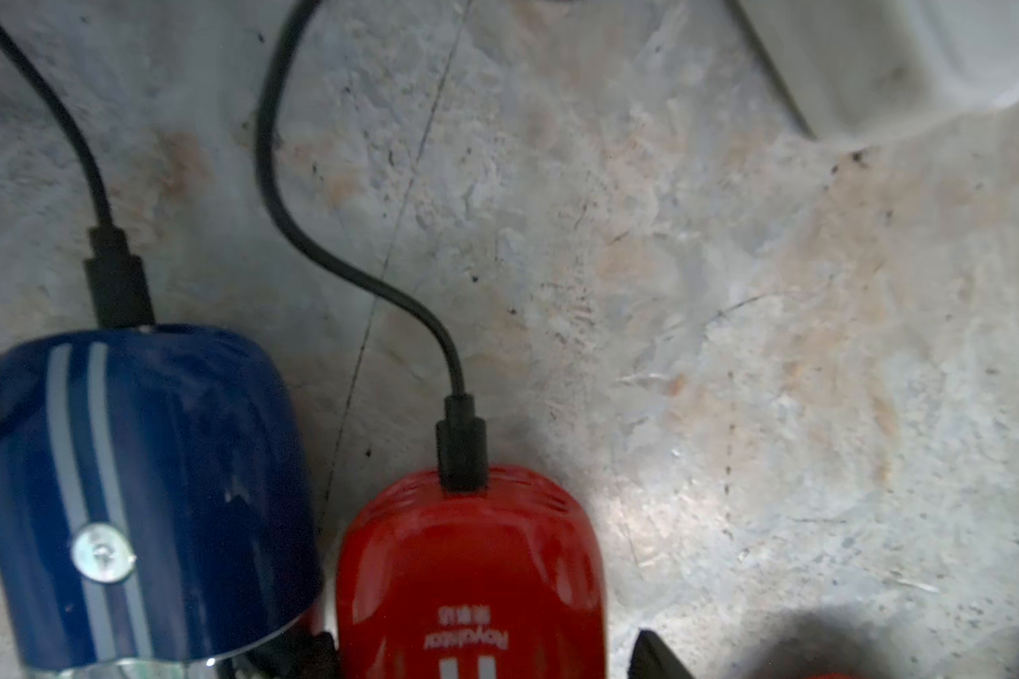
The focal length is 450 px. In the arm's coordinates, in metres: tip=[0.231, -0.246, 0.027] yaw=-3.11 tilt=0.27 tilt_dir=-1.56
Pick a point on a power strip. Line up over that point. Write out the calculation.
Power strip: at (931, 44)
Going straight down, the gripper lands at: (487, 646)
Error right in the picture ≈ 0.064 m
Error up in the picture ≈ 0.101 m
Picture right, in the arm's axes = (cos(yaw), sin(yaw)) = (cos(-3.11), sin(-3.11)) = (-1.000, -0.032)
Picture up, in the arm's axes = (-sin(yaw), cos(yaw)) = (0.032, -1.000)
Move = error right × picture right + error up × picture up = 0.064 × (-1.000, -0.032) + 0.101 × (0.032, -1.000) = (-0.061, -0.103) m
Goal = tip + move = (0.231, -0.246) + (-0.061, -0.103) = (0.170, -0.349) m
Length of the move = √((-0.061)² + (-0.103)²) = 0.120 m
Lined up already (within 0.02 m)? 0.120 ≥ 0.02, so no
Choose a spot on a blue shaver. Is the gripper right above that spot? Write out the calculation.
Blue shaver: at (130, 511)
Going straight down, the gripper lands at: (487, 646)
Error right in the picture ≈ -0.060 m
Error up in the picture ≈ 0.035 m
Picture right, in the arm's axes = (cos(yaw), sin(yaw)) = (cos(-3.11), sin(-3.11)) = (-1.000, -0.032)
Picture up, in the arm's axes = (-sin(yaw), cos(yaw)) = (0.032, -1.000)
Move = error right × picture right + error up × picture up = -0.060 × (-1.000, -0.032) + 0.035 × (0.032, -1.000) = (0.061, -0.033) m
Goal = tip + move = (0.231, -0.246) + (0.061, -0.033) = (0.292, -0.279) m
Length of the move = √(0.061² + (-0.033)²) = 0.069 m
Lined up (within 0.02 m)? 0.069 ≥ 0.02, so no
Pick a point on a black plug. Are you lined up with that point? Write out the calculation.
Black plug: at (462, 441)
Going straight down, the gripper lands at: (487, 646)
Error right in the picture ≈ -0.004 m
Error up in the picture ≈ 0.042 m
Picture right, in the arm's axes = (cos(yaw), sin(yaw)) = (cos(-3.11), sin(-3.11)) = (-1.000, -0.032)
Picture up, in the arm's axes = (-sin(yaw), cos(yaw)) = (0.032, -1.000)
Move = error right × picture right + error up × picture up = -0.004 × (-1.000, -0.032) + 0.042 × (0.032, -1.000) = (0.005, -0.042) m
Goal = tip + move = (0.231, -0.246) + (0.005, -0.042) = (0.236, -0.288) m
Length of the move = √(0.005² + (-0.042)²) = 0.042 m
Lined up (within 0.02 m)? 0.042 ≥ 0.02, so no
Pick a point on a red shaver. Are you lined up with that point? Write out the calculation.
Red shaver: at (469, 609)
Going straight down, the gripper lands at: (487, 646)
Error right in the picture ≈ -0.002 m
Error up in the picture ≈ 0.018 m
Picture right, in the arm's axes = (cos(yaw), sin(yaw)) = (cos(-3.11), sin(-3.11)) = (-1.000, -0.032)
Picture up, in the arm's axes = (-sin(yaw), cos(yaw)) = (0.032, -1.000)
Move = error right × picture right + error up × picture up = -0.002 × (-1.000, -0.032) + 0.018 × (0.032, -1.000) = (0.003, -0.018) m
Goal = tip + move = (0.231, -0.246) + (0.003, -0.018) = (0.234, -0.264) m
Length of the move = √(0.003² + (-0.018)²) = 0.018 m
Lined up (within 0.02 m)? 0.018 < 0.02, so yes
